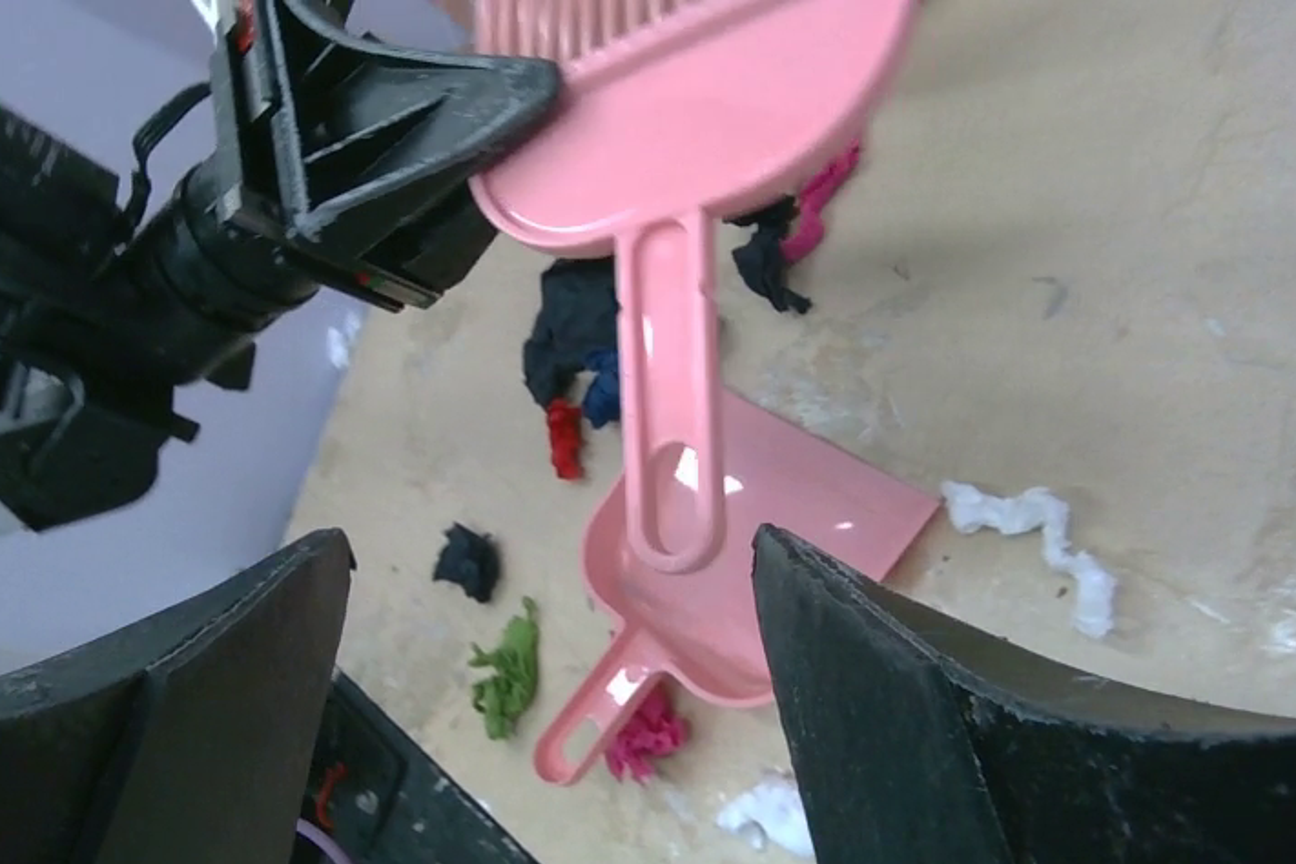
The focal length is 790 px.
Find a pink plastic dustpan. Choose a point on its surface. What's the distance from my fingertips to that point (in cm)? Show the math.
Where the fingertips would meet: pixel (542, 589), depth ≈ 14.8 cm
Pink plastic dustpan: pixel (802, 487), depth ≈ 37.4 cm
Forward = object depth - fingertip depth = 37.4 - 14.8 = 22.6 cm
Right of the fingertips ≈ 12.0 cm
Down from the fingertips ≈ -0.8 cm
Total distance = √(forward² + right² + down²) = √(22.6² + 12.0² + (-0.8)²) = 25.6 cm
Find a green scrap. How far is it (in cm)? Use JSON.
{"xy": [507, 691], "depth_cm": 46.7}
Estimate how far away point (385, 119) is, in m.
0.23
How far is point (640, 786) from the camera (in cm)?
39.1
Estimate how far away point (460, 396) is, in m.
0.62
